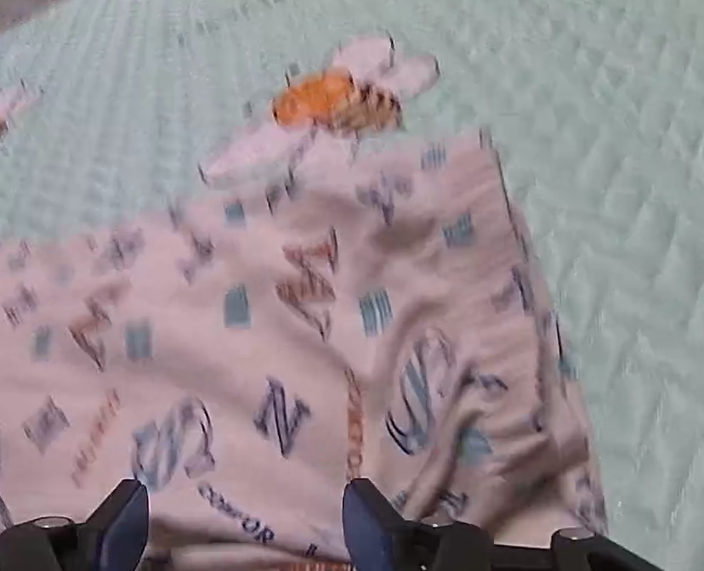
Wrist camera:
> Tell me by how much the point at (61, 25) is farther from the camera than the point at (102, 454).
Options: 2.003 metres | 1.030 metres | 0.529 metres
0.529 metres
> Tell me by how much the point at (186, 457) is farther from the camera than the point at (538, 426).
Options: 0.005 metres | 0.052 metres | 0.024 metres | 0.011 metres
0.024 metres
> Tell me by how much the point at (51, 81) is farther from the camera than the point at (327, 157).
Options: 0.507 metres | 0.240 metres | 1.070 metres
0.240 metres
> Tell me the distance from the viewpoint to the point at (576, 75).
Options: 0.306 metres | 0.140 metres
0.306 metres
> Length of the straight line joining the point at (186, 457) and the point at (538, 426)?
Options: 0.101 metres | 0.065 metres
0.101 metres
